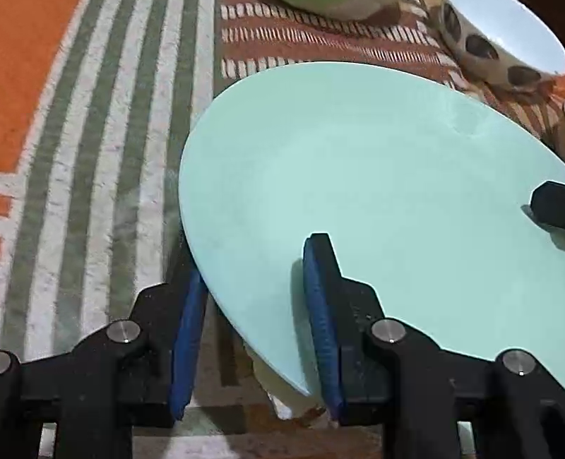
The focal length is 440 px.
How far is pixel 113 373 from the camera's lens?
0.071 m

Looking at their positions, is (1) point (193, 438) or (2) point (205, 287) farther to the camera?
(1) point (193, 438)

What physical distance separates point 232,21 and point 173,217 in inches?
6.28

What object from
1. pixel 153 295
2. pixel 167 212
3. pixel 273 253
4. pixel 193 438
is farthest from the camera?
pixel 167 212

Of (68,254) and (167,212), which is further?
(167,212)

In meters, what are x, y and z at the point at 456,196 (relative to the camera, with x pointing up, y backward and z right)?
(0.011, -0.169, 0.072)

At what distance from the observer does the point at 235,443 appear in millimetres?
157

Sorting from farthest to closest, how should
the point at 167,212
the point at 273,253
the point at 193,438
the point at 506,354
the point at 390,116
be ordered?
the point at 167,212
the point at 390,116
the point at 193,438
the point at 273,253
the point at 506,354

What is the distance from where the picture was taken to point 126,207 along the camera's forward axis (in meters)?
0.201

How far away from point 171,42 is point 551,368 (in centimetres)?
27.5

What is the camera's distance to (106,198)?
0.200 m

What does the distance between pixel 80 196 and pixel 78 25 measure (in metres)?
0.136

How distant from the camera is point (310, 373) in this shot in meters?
0.104

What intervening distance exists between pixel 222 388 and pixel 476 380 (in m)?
0.118

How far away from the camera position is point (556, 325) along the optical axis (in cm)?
13.7

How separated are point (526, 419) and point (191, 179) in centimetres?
10.5

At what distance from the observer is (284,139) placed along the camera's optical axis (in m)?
0.151

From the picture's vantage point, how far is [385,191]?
0.520ft

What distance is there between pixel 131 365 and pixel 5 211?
153mm

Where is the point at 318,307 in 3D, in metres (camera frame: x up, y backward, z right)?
(-0.018, -0.096, 0.008)

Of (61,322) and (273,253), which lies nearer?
(273,253)

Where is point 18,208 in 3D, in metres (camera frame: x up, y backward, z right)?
(0.005, -0.185, -0.128)

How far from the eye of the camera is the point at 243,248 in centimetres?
11.9
